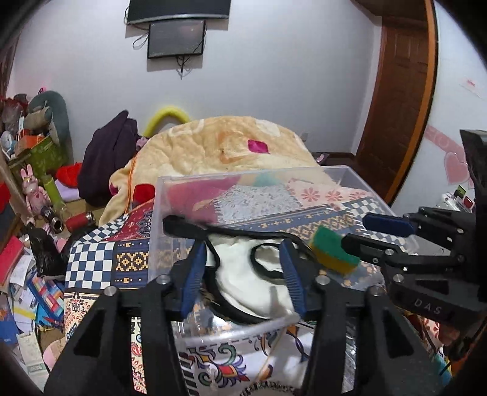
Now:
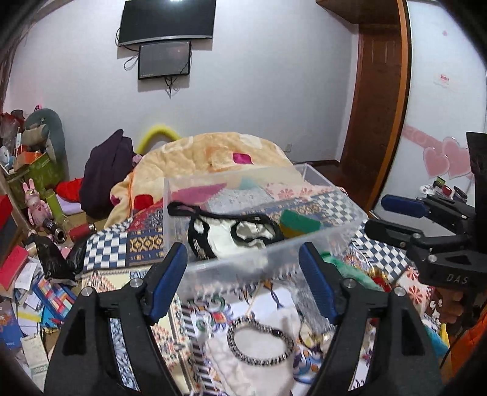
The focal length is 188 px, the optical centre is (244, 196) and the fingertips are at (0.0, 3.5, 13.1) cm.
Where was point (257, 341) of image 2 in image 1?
out of view
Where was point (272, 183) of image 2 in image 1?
[293, 180]
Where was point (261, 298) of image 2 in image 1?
[283, 348]
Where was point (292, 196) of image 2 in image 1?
[320, 201]
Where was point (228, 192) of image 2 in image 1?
[242, 189]
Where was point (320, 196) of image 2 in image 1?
[353, 203]
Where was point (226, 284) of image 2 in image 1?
[238, 330]
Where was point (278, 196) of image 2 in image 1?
[301, 197]
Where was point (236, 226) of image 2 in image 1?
[257, 248]
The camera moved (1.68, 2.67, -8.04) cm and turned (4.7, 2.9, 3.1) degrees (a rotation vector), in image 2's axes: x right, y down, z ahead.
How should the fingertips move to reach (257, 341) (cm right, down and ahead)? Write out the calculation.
Match in image 1: out of view, so can't triangulate
Estimated depth: about 14.9 cm
Right of the camera: about 1.4 cm
Down from the camera: about 14.7 cm
From the fingertips = (right, down, depth) - fingertips = (1.4, 14.7, 14.9) - (0.0, 3.5, 13.1) = (1.4, 11.2, 1.8) cm
Between the fingers? no
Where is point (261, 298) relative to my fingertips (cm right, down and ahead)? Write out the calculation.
Match in image 1: (283, 348)
Lens distortion: too large to triangulate
Estimated depth: about 20.0 cm
Right of the camera: about 2.1 cm
Down from the camera: about 12.2 cm
From the fingertips = (right, down, depth) - fingertips = (2.1, 12.2, 20.0) - (0.0, 3.5, 13.1) = (2.1, 8.7, 6.9) cm
Between the fingers? no
